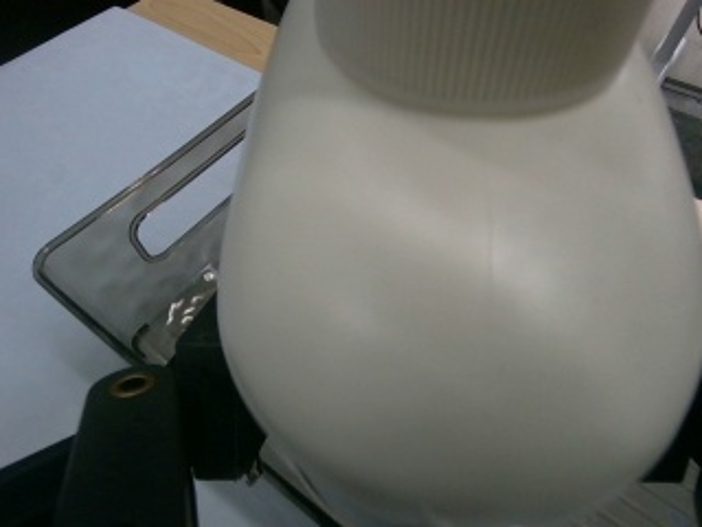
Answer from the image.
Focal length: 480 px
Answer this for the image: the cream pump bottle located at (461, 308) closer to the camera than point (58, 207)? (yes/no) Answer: yes
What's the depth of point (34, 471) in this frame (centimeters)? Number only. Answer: 6.9
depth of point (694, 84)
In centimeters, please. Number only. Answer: 129.8
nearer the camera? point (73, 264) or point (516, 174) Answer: point (516, 174)
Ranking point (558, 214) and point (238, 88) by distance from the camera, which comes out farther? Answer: point (238, 88)
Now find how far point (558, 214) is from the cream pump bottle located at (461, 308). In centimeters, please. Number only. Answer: 1.9
